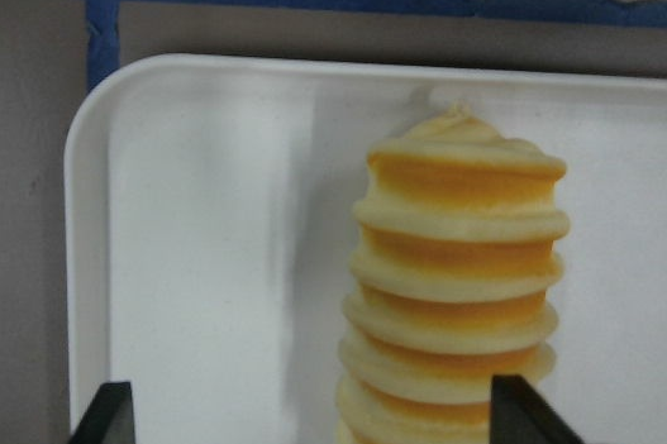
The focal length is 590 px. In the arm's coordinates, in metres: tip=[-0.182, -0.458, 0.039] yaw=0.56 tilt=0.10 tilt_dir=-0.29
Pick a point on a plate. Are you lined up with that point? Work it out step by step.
Plate: pixel (215, 173)
Where the gripper would land: (289, 320)
Gap right in the picture: about -0.023 m
Gap up in the picture: about 0.053 m
Picture right, in the arm's axes = (cos(yaw), sin(yaw)) = (cos(0.56), sin(0.56)) = (0.847, 0.531)
Picture up, in the arm's axes = (-sin(yaw), cos(yaw)) = (-0.531, 0.847)
Move = gap right * picture right + gap up * picture up = -0.023 * (0.847, 0.531) + 0.053 * (-0.531, 0.847) = (-0.048, 0.033) m
Goal = tip + move = (-0.182, -0.458) + (-0.048, 0.033) = (-0.230, -0.425) m
Length of the move = sqrt((-0.048)^2 + 0.033^2) = 0.058 m
Lined up (within 0.02 m)? 0.058 >= 0.02, so no
